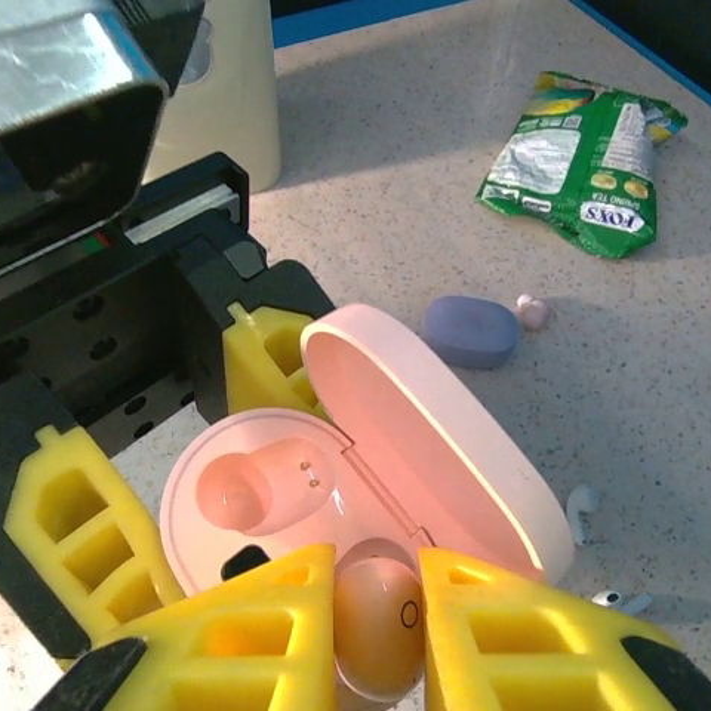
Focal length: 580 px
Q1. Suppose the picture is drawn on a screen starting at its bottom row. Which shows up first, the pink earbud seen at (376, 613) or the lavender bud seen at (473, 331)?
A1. the pink earbud

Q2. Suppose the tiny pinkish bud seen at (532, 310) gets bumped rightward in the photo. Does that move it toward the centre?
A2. no

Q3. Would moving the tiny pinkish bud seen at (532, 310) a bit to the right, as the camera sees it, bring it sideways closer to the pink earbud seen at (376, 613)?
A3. no

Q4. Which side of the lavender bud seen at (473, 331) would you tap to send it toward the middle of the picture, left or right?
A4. right

